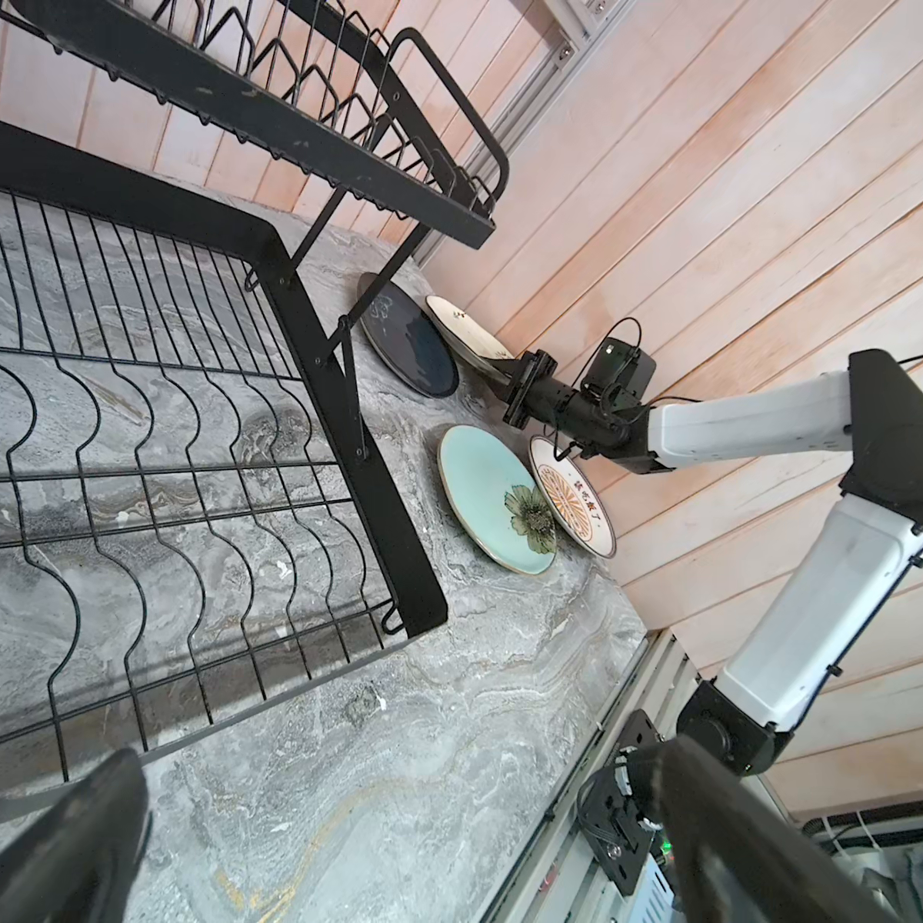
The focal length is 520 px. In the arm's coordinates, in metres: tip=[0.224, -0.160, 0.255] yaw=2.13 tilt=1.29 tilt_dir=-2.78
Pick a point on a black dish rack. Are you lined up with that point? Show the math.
Black dish rack: at (178, 543)
Where the gripper would land, going straight down: (83, 920)
Gap right in the image: about -0.014 m, ignoring height (the point only appears right of the landing spot because of the viewpoint)
Gap up in the image: about 0.190 m
Image right, in the arm's axes = (cos(yaw), sin(yaw)) = (cos(2.13), sin(2.13)) = (-0.531, 0.848)
Image up, in the arm's axes = (-sin(yaw), cos(yaw)) = (-0.848, -0.531)
Move = gap right * image right + gap up * image up = -0.014 * (-0.531, 0.848) + 0.190 * (-0.848, -0.531) = (-0.154, -0.113) m
Goal = tip + move = (0.224, -0.160) + (-0.154, -0.113) = (0.070, -0.273) m
Distance to move = sqrt((-0.154)^2 + (-0.113)^2) = 0.191 m
Lined up (within 0.02 m)? 0.191 >= 0.02, so no
